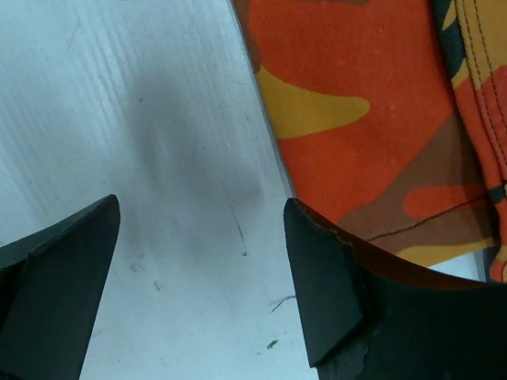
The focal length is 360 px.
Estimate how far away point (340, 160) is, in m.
0.160
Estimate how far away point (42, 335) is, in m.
0.085
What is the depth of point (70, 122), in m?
0.156
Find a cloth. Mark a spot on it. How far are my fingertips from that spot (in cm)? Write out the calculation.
Where the fingertips would meet: pixel (200, 206), depth ≈ 14.9 cm
Cloth: pixel (337, 22), depth ≈ 13.9 cm
Forward = object depth - fingertip depth = 13.9 - 14.9 = -1.0 cm
Right of the fingertips ≈ 5.4 cm
Down from the fingertips ≈ -7.3 cm
Total distance = √(forward² + right² + down²) = √((-1.0)² + 5.4² + (-7.3)²) = 9.1 cm
